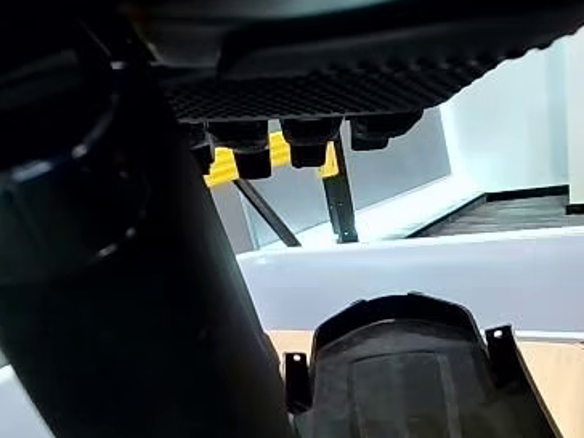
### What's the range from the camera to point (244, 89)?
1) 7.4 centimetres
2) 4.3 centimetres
1) 7.4 centimetres

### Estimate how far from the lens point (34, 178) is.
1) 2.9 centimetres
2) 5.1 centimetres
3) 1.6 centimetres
2) 5.1 centimetres

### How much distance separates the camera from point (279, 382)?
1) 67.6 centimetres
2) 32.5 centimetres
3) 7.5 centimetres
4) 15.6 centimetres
3) 7.5 centimetres

